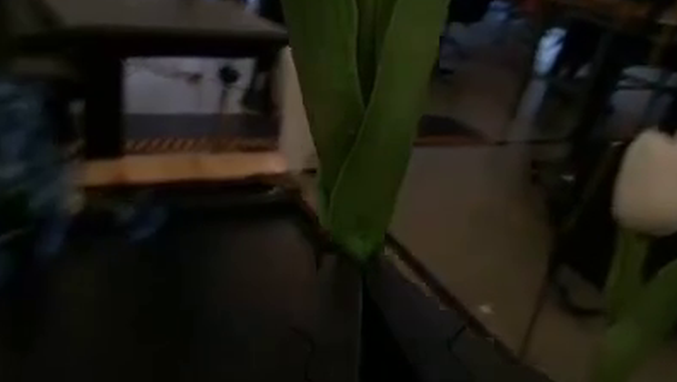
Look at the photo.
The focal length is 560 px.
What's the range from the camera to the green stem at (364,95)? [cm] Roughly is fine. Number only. 11
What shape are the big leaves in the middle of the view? long and narrow
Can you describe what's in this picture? A dim, blurry indoor view shows tall green leaves in front of a dark surface, with a white tulip-like flower at the right and cluttered furniture behind.
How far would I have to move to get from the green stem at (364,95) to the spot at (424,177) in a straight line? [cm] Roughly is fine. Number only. 306
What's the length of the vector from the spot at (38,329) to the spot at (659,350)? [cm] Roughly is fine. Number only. 210
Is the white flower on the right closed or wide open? closed
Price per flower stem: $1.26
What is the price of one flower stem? $1.26
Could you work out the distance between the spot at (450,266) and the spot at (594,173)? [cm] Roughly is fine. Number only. 72
